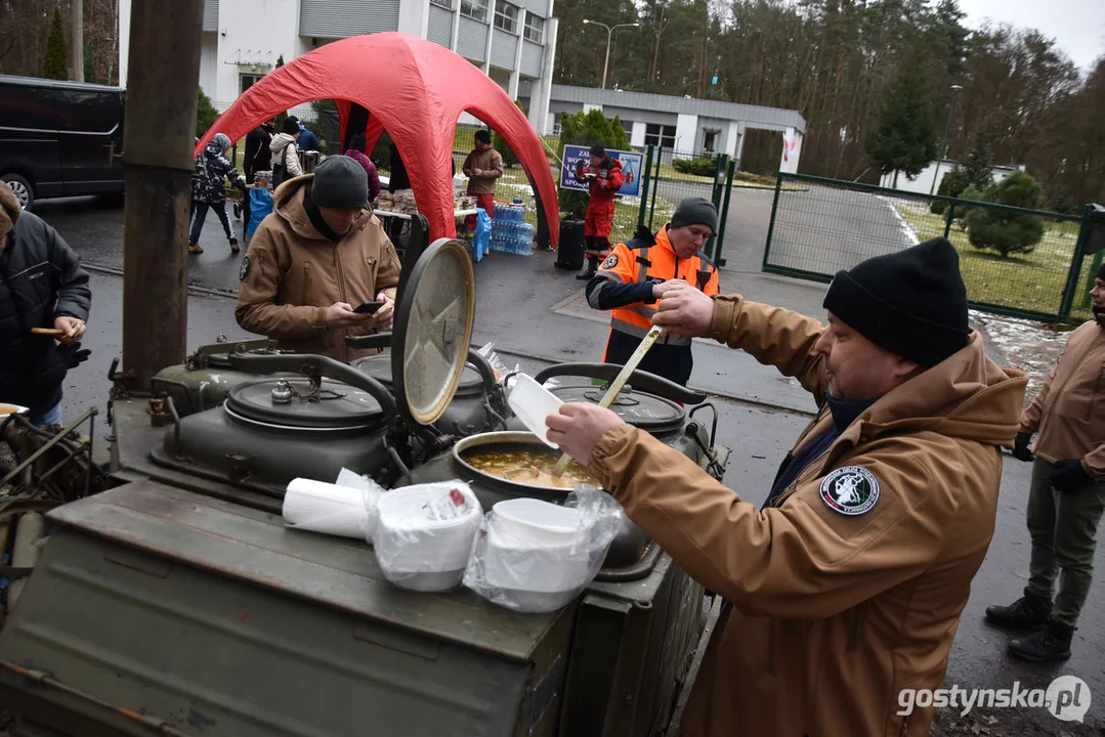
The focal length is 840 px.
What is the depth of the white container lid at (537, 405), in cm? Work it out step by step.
Endpoints: (508, 377), (557, 447)
True size ≈ 21.1 cm
Size in the image = √((557 − 508)² + (447 − 377)²) = 85 px
Distance = focal length × true size ÷ size in the image = 840 × 21.1 ÷ 85 = 208.5 cm
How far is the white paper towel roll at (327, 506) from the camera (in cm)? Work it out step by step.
Endpoints: (283, 501), (374, 516)
True size ≈ 22.4 cm
Size in the image = √((374 − 283)² + (516 − 501)²) = 92 px
Distance = focal length × true size ÷ size in the image = 840 × 22.4 ÷ 92 = 204.5 cm
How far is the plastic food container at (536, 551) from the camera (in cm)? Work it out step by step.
Endpoints: (484, 556), (587, 556)
True size ≈ 21.9 cm
Size in the image = 587 − 484 = 103 px
Distance = focal length × true size ÷ size in the image = 840 × 21.9 ÷ 103 = 178.6 cm
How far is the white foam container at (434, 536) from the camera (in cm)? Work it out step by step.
Endpoints: (427, 483), (427, 592)
True size ≈ 23.6 cm
Size in the image = 592 − 483 = 109 px
Distance = focal length × true size ÷ size in the image = 840 × 23.6 ÷ 109 = 181.9 cm
